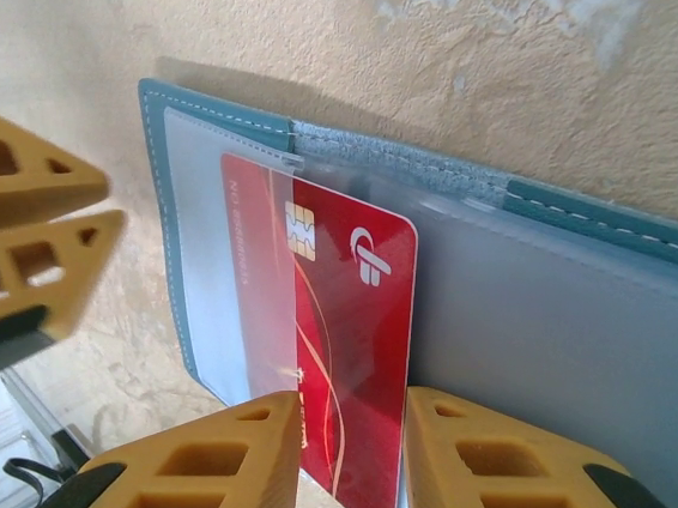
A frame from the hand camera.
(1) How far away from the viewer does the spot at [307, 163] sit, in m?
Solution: 0.094
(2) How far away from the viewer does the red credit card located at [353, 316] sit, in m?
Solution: 0.093
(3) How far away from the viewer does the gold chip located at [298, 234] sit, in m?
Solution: 0.096
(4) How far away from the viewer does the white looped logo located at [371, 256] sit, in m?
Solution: 0.084
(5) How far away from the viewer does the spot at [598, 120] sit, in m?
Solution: 0.062
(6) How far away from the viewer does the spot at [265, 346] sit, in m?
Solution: 0.123
